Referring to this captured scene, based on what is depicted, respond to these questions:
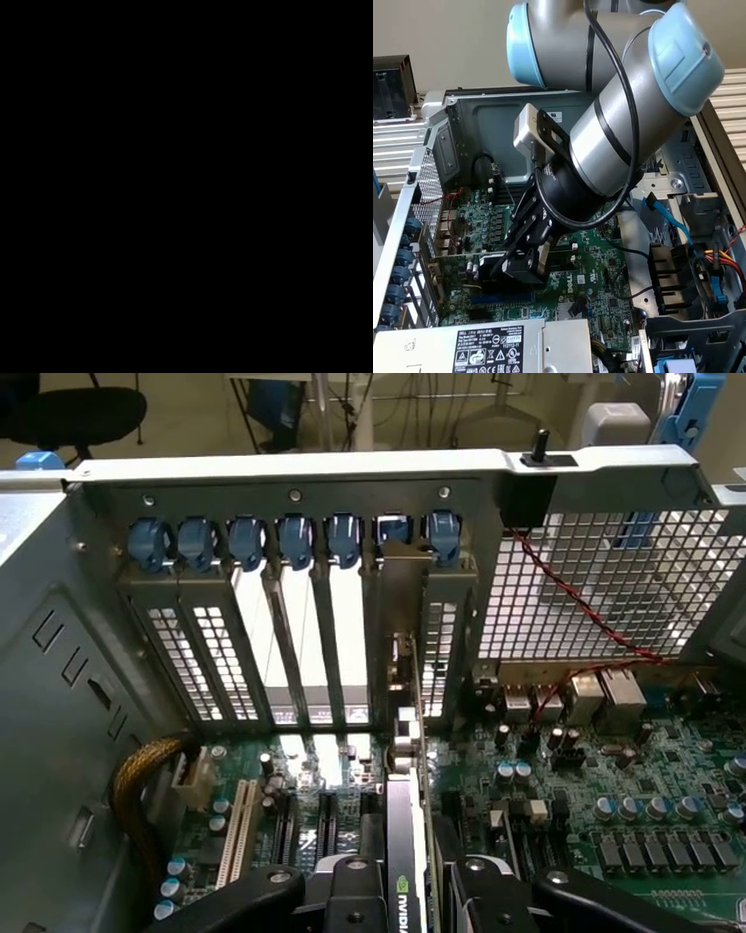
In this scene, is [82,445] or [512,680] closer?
[512,680]

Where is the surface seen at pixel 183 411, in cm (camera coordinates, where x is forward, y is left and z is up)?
(296.9, 123.3, 161.0)

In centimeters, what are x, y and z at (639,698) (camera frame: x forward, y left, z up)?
(24.0, -14.1, -2.1)

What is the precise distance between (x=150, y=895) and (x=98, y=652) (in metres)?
0.11

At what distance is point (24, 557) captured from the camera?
0.14 meters

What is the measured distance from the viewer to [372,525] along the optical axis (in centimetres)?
18.6

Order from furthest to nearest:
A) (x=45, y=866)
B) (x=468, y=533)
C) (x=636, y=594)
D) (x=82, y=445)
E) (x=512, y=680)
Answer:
(x=82, y=445) → (x=512, y=680) → (x=636, y=594) → (x=468, y=533) → (x=45, y=866)

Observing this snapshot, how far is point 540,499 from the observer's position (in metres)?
0.17

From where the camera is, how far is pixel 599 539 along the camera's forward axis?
0.638 ft

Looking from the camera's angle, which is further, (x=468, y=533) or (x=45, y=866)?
(x=468, y=533)

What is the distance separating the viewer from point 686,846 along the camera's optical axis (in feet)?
0.70

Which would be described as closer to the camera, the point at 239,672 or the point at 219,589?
the point at 219,589

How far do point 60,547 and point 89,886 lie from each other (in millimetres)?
126

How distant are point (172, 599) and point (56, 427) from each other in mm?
2079

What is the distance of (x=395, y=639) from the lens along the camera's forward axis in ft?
0.70

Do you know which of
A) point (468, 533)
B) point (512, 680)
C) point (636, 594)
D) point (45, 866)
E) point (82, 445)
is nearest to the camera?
point (45, 866)

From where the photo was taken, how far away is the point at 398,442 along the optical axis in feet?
8.36

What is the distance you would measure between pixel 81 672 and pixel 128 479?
0.07 meters

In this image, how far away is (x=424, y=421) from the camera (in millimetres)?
2747

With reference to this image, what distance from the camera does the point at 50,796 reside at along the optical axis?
153 mm

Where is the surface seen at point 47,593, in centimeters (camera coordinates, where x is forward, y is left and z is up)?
(15.2, 10.9, 2.2)

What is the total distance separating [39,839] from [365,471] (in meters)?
0.16

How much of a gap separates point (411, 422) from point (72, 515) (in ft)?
9.63
